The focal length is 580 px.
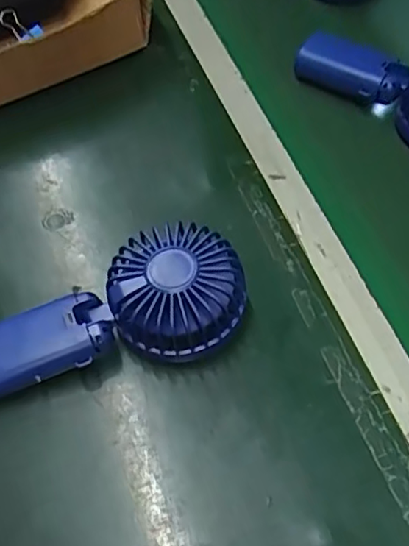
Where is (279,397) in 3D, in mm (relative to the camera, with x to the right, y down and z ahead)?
(47, 78, 358)

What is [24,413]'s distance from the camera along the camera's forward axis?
35.3cm

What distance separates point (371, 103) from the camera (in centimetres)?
52.4

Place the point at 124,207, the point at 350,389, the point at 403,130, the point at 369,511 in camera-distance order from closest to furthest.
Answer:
the point at 369,511, the point at 350,389, the point at 124,207, the point at 403,130

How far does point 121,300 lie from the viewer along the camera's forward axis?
0.353 metres

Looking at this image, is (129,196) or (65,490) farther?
(129,196)

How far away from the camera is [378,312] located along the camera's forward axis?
15.77 inches

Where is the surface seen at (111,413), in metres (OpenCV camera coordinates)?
(-0.057, 0.086, 0.351)

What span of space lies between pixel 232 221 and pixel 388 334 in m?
0.138

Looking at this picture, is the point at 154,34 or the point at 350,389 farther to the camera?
the point at 154,34

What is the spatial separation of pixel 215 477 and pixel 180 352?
78 mm

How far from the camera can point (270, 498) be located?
1.056 feet

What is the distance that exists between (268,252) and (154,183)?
0.108m

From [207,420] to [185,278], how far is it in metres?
0.088

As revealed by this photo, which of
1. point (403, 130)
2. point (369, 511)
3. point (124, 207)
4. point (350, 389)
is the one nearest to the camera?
point (369, 511)

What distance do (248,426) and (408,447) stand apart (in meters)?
0.095

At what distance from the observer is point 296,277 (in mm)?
406

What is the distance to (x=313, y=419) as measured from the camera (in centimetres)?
34.9

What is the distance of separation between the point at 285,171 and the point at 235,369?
178 mm

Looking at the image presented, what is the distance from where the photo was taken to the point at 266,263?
41.2 cm

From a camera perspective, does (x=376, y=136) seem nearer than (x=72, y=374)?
No

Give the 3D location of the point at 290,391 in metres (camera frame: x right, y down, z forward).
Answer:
(0.054, 0.074, 0.359)

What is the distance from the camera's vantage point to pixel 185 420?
1.157ft
